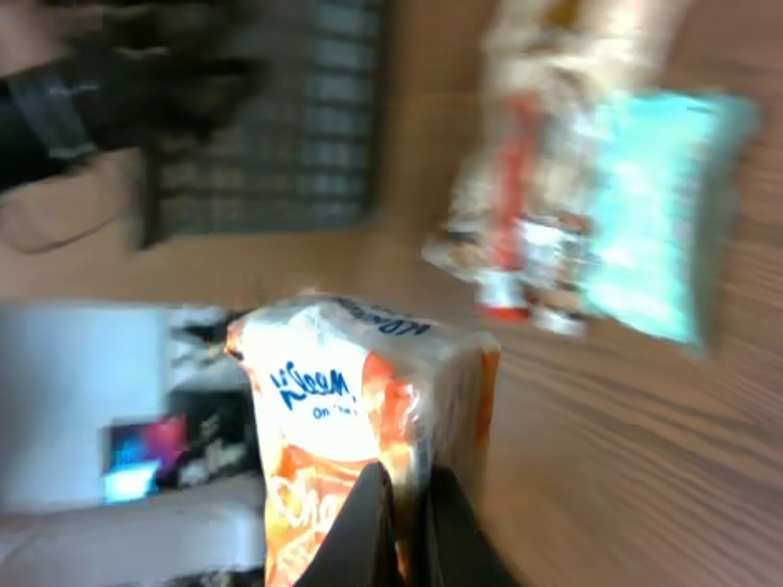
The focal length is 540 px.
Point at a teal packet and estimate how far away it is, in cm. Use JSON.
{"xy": [662, 209], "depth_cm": 25.8}
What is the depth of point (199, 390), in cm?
351.9
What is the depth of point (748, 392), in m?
0.248
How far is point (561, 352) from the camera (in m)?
0.367
